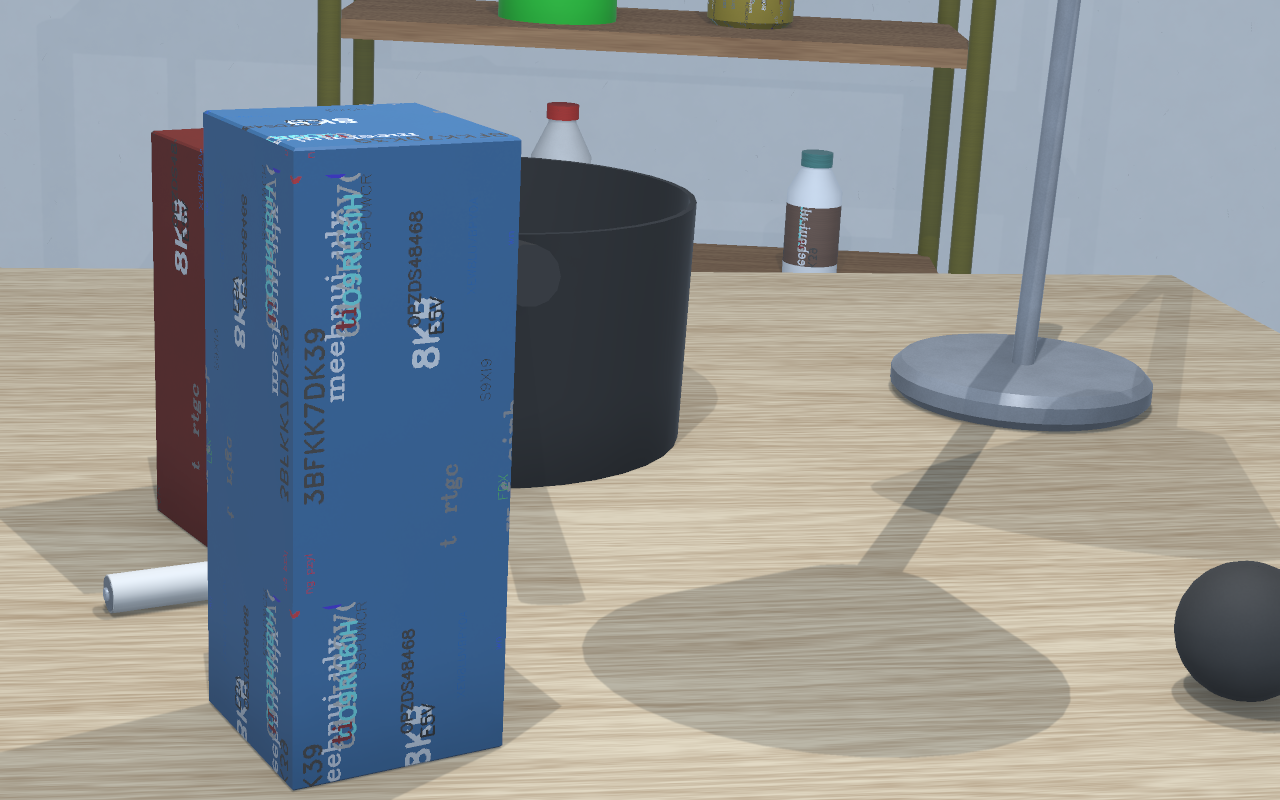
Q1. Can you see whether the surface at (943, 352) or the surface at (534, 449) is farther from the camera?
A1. surface at (943, 352)

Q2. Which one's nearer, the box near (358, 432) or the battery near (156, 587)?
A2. box

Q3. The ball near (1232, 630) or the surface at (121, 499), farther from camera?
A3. surface at (121, 499)

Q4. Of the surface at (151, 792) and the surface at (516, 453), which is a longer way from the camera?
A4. surface at (516, 453)

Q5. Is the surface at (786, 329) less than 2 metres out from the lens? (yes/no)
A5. Yes.

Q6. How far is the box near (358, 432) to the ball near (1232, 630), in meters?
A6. 0.309

